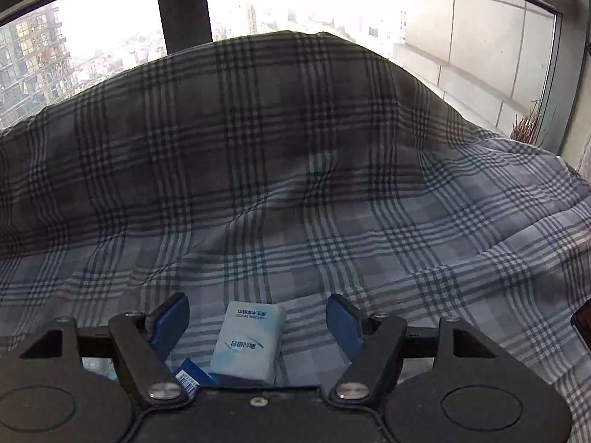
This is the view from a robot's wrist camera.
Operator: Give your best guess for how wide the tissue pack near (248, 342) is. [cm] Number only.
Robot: 5.4
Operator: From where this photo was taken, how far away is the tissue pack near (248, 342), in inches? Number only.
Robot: 10.0
